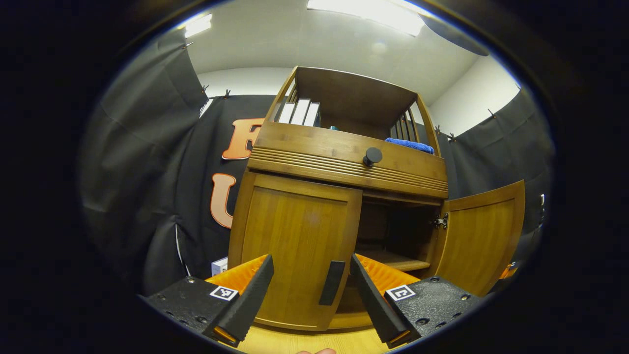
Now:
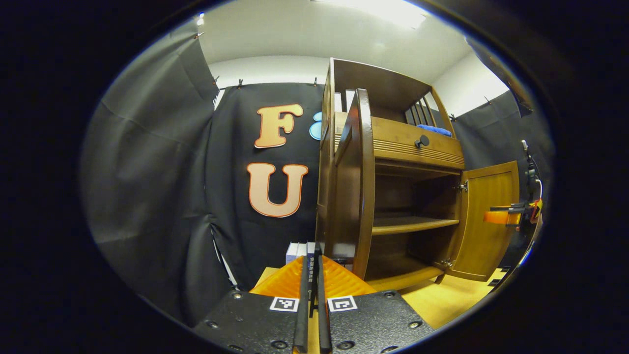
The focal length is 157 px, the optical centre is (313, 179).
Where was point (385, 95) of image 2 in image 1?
[359, 107]
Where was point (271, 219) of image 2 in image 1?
[225, 229]
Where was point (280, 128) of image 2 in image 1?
[248, 140]
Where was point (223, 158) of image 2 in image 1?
[195, 164]
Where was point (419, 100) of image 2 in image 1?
[404, 113]
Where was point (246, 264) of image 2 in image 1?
[205, 268]
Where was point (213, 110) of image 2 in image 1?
[197, 119]
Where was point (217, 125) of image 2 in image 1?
[198, 133]
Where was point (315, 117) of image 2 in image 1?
hidden
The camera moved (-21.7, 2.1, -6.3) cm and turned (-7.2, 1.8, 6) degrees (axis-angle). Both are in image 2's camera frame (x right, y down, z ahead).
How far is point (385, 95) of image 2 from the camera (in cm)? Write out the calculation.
Same point in image 1: (359, 107)
Lens distortion: too large to triangulate
Depth ≈ 71.3 cm
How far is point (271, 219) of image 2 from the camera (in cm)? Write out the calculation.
Same point in image 1: (225, 229)
Lens distortion: too large to triangulate
Depth ≈ 76.2 cm
